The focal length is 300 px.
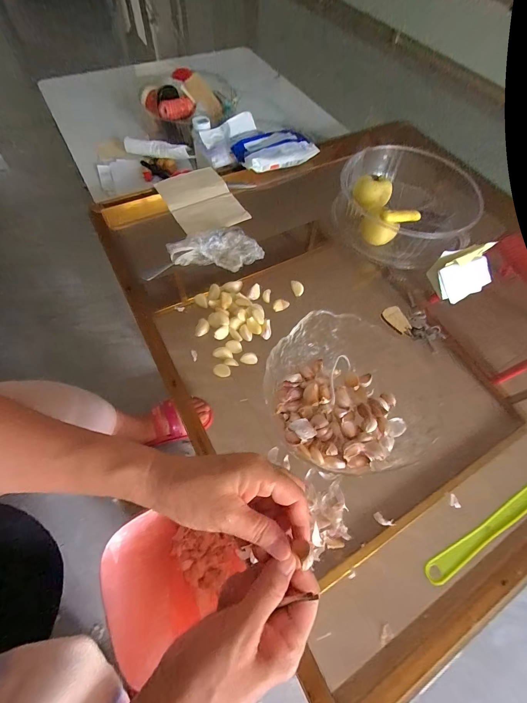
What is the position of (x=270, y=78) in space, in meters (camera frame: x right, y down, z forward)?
(0.021, -0.801, 0.884)

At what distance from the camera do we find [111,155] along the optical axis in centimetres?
74.0

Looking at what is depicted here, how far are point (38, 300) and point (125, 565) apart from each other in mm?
868

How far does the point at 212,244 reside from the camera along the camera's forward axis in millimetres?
507

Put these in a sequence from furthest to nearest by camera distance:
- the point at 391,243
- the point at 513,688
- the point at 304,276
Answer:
the point at 304,276
the point at 513,688
the point at 391,243

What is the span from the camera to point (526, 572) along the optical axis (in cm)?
32.8

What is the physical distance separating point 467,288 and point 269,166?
44.1 cm

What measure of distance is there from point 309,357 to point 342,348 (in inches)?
1.88

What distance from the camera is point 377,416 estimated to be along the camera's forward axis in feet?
1.24

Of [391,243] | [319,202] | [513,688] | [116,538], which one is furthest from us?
[319,202]

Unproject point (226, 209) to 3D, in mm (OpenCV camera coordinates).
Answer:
(-71, -272, 577)

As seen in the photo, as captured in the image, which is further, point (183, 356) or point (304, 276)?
point (304, 276)

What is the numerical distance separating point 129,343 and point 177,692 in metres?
0.82

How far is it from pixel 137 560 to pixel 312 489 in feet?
1.00

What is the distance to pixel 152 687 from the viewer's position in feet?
0.65

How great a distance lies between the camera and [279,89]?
895mm

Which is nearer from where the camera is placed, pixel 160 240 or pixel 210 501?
pixel 210 501

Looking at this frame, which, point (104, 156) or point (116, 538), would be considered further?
point (104, 156)

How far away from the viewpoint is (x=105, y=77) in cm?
100.6

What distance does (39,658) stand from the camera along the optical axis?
294 mm

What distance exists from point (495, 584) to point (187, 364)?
73.7 centimetres

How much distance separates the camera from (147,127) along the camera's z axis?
76.1 centimetres

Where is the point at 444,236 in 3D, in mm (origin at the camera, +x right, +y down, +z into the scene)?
(289, -184, 481)
